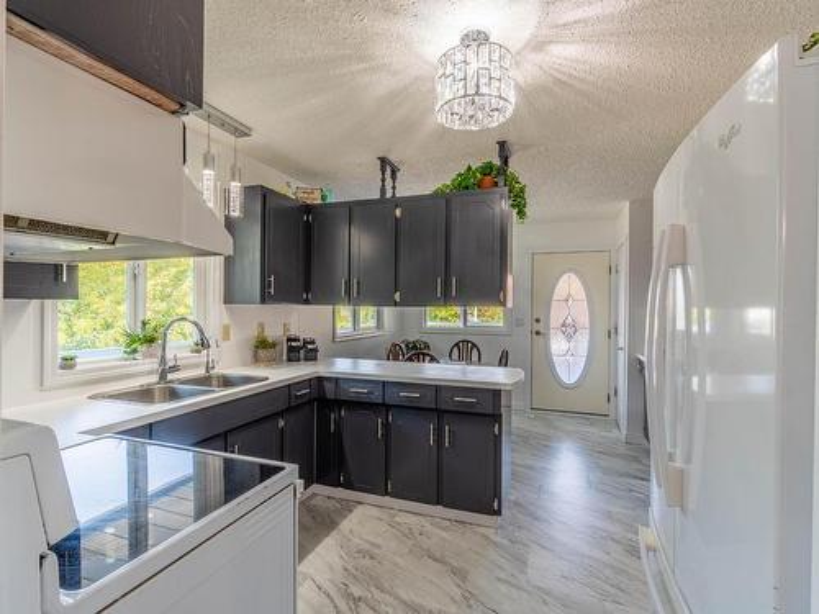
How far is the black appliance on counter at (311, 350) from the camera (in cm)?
375.4
